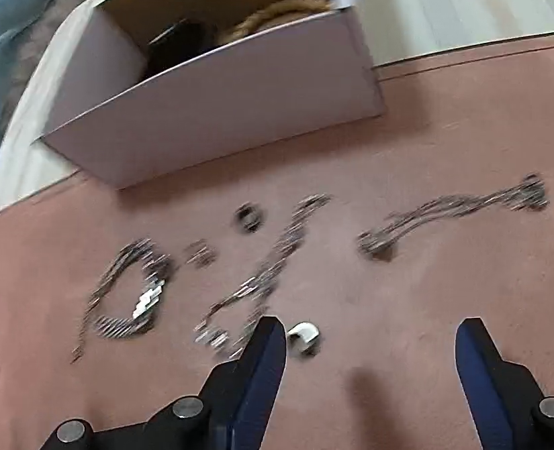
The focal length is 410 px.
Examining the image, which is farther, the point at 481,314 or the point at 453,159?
the point at 453,159

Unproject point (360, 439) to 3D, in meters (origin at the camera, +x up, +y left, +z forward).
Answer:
(-0.085, -0.029, 0.146)

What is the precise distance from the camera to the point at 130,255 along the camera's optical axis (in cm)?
23.3

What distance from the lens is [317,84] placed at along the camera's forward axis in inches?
6.95

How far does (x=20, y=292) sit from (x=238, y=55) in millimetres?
250

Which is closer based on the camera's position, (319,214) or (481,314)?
(481,314)

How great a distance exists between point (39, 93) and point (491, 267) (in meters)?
0.460

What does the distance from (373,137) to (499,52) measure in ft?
0.279

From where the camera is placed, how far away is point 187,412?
76 mm

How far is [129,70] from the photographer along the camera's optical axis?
0.928 feet

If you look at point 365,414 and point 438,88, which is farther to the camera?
point 438,88

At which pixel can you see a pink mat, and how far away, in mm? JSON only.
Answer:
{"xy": [440, 437], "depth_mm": 134}

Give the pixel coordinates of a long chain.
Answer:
(454,209)

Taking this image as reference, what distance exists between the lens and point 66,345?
0.769 ft

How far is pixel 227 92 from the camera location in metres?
0.181

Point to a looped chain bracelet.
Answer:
(131, 290)

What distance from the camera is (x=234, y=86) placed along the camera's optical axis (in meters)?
0.177

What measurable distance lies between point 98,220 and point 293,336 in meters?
0.160

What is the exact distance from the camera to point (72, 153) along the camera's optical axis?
0.704ft

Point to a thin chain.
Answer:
(266, 276)

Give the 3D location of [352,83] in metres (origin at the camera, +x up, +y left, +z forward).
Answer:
(0.063, -0.032, 0.176)

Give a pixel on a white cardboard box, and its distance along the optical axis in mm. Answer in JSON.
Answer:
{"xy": [225, 102], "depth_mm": 187}
